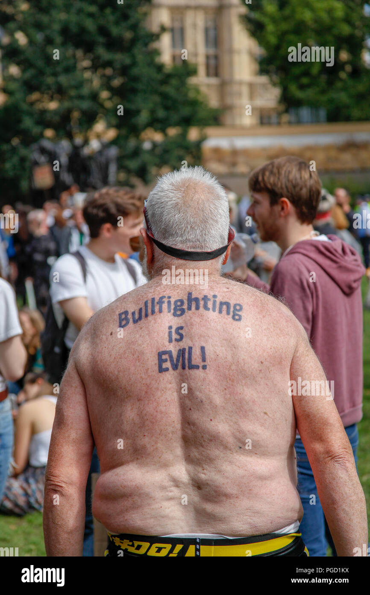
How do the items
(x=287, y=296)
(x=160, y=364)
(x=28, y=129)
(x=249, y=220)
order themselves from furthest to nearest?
(x=28, y=129), (x=249, y=220), (x=287, y=296), (x=160, y=364)

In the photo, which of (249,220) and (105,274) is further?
(249,220)

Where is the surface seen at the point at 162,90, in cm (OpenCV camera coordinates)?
(-110, -997, 3108)

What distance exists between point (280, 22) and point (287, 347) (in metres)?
38.8

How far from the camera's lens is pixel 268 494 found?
5.57 ft

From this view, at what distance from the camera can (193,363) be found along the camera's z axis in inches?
66.9

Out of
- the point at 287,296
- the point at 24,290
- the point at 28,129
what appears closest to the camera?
the point at 287,296

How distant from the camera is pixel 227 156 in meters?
34.1

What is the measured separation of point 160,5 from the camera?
185 feet

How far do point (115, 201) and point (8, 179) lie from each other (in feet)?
89.5

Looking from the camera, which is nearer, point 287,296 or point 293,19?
point 287,296

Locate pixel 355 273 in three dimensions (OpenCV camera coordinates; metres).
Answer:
(0.74, -0.11, 2.81)

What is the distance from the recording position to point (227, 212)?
1815 mm

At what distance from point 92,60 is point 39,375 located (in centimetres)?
2763

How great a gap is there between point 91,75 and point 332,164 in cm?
1303

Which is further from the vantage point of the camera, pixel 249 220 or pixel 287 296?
pixel 249 220

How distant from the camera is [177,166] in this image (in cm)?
2995

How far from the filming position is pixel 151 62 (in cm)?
3078

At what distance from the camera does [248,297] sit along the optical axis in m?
1.78

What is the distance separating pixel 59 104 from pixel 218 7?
34.6m

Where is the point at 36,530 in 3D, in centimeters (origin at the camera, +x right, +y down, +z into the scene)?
(-102, 160, 443)

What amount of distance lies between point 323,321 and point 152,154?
28.4m

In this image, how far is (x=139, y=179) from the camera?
30.3 m
